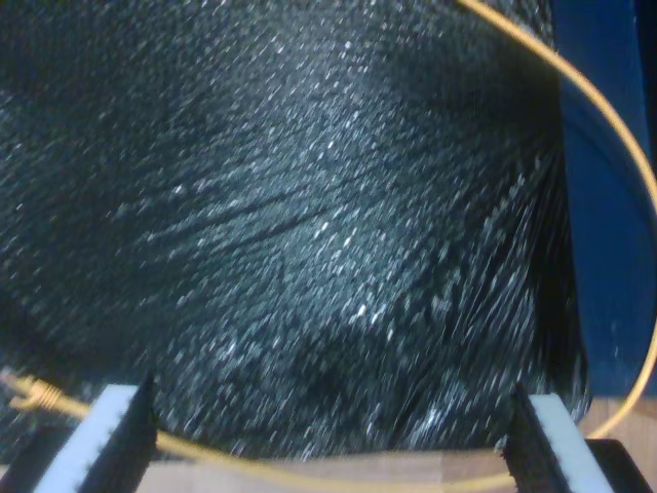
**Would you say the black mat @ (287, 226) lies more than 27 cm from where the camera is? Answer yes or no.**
yes

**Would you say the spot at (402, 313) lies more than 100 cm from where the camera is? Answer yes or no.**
no

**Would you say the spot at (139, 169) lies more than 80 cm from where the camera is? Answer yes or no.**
no

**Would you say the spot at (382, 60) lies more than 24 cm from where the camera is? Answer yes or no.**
yes

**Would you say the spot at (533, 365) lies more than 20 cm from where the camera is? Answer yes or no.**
yes

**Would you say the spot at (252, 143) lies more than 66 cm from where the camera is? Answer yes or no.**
no

